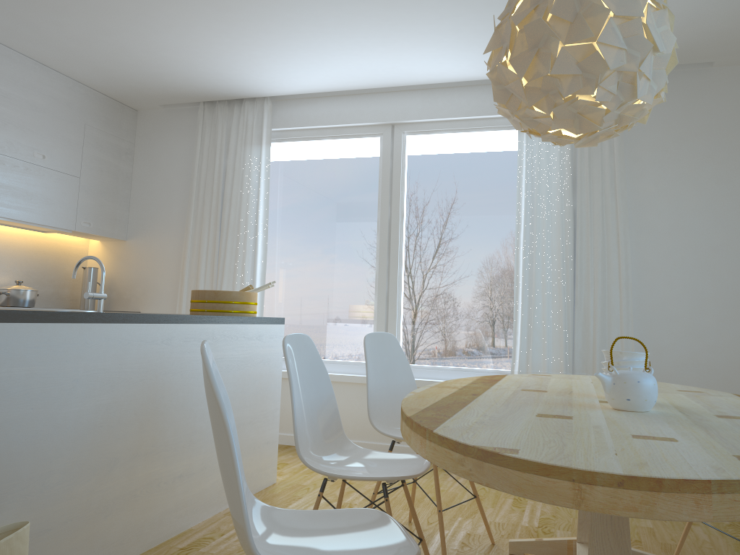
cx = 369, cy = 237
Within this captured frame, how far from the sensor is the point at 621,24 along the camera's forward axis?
1962 millimetres

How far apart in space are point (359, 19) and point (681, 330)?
281 centimetres

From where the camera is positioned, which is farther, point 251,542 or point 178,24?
point 178,24

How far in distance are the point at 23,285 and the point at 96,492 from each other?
3157 millimetres

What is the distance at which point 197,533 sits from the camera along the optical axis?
281 centimetres

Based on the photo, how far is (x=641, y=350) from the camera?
4.16m

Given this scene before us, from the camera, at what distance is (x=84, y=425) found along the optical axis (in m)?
2.26

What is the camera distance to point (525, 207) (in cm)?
443

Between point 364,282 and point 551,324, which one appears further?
point 364,282

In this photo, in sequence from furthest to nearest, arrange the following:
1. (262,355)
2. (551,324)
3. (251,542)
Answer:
(551,324) > (262,355) > (251,542)

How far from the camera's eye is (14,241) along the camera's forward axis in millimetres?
4853

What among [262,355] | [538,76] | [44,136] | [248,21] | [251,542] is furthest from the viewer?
[44,136]

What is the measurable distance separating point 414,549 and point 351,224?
3699mm

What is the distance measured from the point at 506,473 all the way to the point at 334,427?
1336 millimetres

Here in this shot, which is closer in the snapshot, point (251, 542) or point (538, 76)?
point (251, 542)

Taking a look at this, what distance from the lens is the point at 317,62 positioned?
4.41 meters

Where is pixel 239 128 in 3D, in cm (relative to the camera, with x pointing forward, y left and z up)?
(521, 106, 89)

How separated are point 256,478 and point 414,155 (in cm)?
259

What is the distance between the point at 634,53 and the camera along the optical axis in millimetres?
1975

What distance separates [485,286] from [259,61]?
7.38ft

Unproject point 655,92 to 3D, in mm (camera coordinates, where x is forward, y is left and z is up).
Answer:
(2075, -925, 468)

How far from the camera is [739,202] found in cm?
410

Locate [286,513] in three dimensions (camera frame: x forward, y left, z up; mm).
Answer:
(1601, 209, -692)
